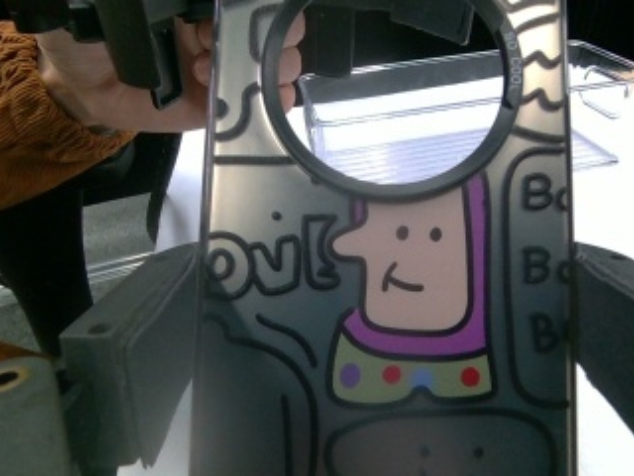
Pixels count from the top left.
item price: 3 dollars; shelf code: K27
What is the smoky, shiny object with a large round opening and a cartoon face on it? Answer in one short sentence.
It is a phone case.
Which of the surface at (450, 78) and the smoky translucent phone case at (391, 298) is at the greater distance from the camera?
The surface at (450, 78) is the farther one.
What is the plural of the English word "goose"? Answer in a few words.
geese
Is it the surface at (127, 240) or the surface at (193, 175) that's farther from the camera?
The surface at (127, 240) is more distant.
What's the front-to-back distance from the surface at (456, 312) to the surface at (335, 92), relative to the camera? I need it in cm.
Around 29.1 cm deeper.
Distance from the surface at (456, 312) to the smoky translucent phone case at (391, 298)? I need it in cm.
Roughly 1.2 cm.
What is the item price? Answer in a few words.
3 dollars
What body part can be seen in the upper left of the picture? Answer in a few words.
a person's hand
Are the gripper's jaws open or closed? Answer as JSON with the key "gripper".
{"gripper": "open"}
